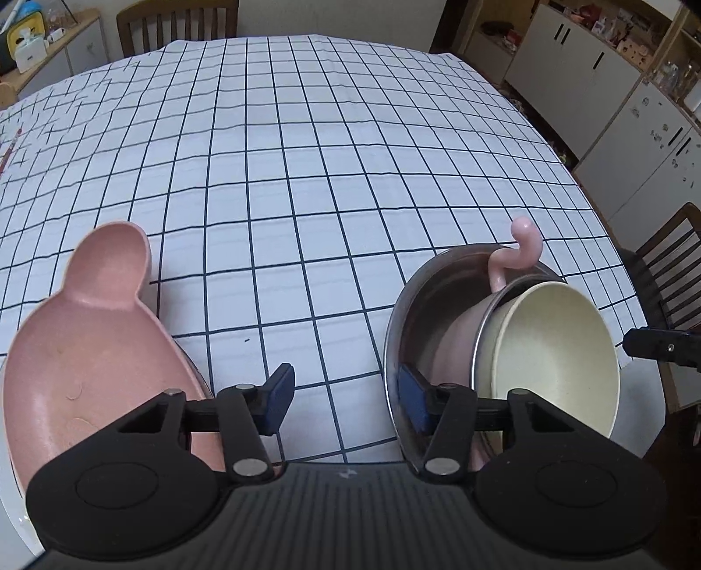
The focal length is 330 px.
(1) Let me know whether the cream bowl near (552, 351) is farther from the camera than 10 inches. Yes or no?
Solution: no
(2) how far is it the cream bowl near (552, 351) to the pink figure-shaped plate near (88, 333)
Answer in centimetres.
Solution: about 29.3 centimetres
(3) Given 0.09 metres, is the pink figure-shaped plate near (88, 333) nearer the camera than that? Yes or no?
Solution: no
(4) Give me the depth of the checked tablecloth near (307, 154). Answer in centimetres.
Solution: about 30.7 centimetres
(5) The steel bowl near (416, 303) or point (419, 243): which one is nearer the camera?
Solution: the steel bowl near (416, 303)
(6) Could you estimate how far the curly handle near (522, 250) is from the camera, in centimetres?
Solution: about 18.1 centimetres
